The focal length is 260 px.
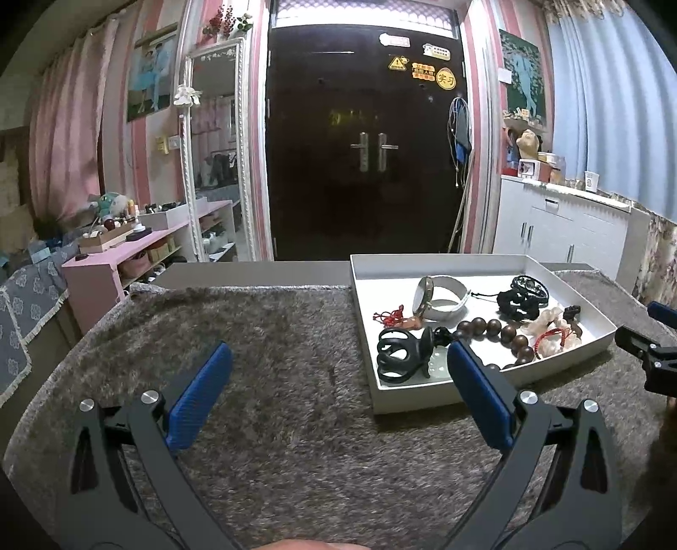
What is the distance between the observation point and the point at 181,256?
4.759ft

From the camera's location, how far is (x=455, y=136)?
155.9 centimetres

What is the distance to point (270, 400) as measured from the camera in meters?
0.185

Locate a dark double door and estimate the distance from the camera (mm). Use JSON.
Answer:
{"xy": [368, 147], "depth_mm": 1611}

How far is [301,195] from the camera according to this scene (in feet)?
5.702

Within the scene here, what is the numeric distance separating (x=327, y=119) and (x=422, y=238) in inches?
42.87

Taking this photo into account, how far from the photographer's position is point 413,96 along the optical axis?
1.460 m

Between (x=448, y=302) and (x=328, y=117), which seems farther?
(x=328, y=117)

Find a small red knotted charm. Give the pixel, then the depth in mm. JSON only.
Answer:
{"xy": [392, 317], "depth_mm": 274}

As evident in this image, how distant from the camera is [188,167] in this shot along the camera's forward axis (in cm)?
129.9

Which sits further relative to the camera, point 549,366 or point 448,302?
point 448,302

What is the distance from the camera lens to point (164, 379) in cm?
18.7

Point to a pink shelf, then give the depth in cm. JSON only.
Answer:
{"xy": [144, 245], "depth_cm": 98.3}

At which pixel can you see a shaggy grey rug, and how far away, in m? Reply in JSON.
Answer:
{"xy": [275, 339], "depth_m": 0.256}

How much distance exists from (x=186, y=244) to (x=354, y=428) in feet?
5.325

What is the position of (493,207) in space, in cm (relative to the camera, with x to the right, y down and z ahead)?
(102.8, -41.5, 148.1)

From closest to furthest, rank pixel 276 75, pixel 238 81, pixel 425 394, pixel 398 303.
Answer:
pixel 425 394 → pixel 398 303 → pixel 238 81 → pixel 276 75

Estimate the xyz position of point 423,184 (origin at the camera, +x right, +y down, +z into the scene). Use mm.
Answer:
(601, -606, 1709)

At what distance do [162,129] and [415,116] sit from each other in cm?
167.6

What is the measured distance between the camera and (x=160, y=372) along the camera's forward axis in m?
0.194

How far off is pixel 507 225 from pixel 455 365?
1671 mm

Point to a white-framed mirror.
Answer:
[214, 139]
